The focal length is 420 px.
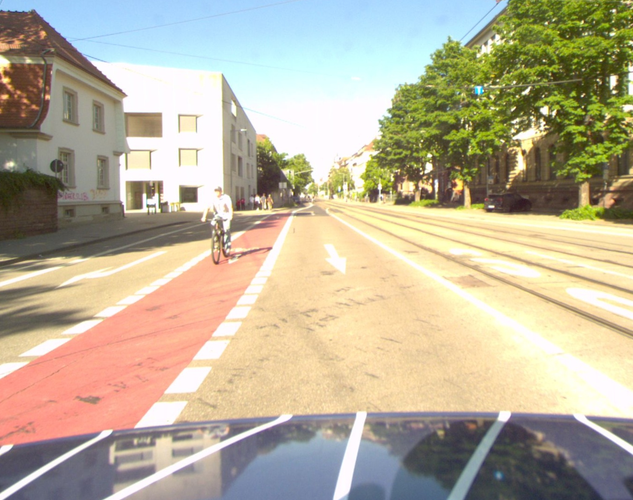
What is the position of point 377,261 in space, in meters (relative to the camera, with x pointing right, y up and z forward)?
(1.57, -0.25, 10.42)

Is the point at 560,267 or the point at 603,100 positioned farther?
the point at 603,100

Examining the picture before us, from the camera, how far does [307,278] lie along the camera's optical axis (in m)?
8.75

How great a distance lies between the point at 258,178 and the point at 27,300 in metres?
64.5

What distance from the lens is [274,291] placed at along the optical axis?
781cm

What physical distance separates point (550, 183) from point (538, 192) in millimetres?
1715

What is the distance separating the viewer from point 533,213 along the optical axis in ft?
96.4

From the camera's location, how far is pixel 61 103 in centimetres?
2137

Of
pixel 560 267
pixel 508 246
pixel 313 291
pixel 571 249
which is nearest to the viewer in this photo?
pixel 313 291

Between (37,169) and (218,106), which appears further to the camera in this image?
(218,106)

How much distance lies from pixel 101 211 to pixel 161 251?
1383 cm

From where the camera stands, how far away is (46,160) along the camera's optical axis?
66.9ft

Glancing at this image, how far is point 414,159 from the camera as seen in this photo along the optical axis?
48888mm

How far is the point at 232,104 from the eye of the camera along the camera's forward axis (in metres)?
46.5

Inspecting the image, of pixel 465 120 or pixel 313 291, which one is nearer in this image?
pixel 313 291

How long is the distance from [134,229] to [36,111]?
21.7ft

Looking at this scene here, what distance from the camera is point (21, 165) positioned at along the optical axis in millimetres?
19719

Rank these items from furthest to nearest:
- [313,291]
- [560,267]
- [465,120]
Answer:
[465,120], [560,267], [313,291]

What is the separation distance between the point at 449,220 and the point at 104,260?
17.9 m

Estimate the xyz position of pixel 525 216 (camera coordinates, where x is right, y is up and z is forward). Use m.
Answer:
(13.39, 2.08, 25.61)

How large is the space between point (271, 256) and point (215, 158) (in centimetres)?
3260

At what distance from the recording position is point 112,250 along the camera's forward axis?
1501 cm

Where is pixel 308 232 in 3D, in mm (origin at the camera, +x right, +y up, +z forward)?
(-211, 804, 18664)
